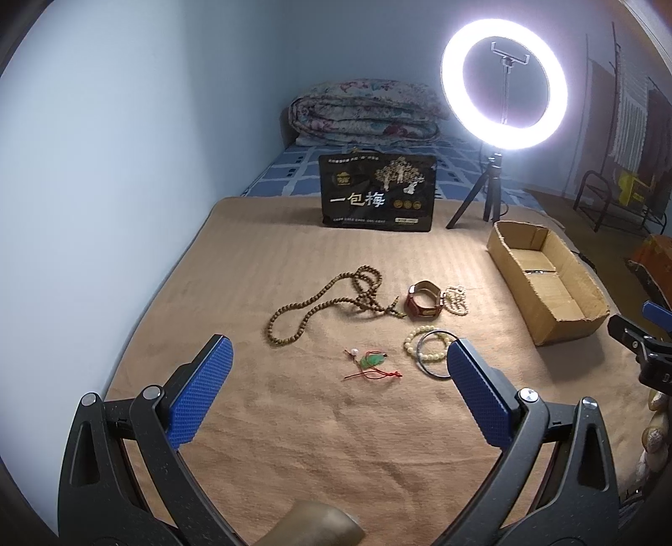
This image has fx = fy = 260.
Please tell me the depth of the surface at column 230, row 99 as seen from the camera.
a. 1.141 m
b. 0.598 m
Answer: b
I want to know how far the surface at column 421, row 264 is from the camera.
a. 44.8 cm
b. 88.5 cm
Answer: a
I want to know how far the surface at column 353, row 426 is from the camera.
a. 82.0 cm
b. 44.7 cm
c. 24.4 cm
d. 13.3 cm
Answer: c
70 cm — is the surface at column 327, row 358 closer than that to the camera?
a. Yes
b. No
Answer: a
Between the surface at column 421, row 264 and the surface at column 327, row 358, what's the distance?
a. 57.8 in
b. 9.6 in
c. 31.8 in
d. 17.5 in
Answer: b
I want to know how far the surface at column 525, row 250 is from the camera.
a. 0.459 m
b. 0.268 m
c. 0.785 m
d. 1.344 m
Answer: a
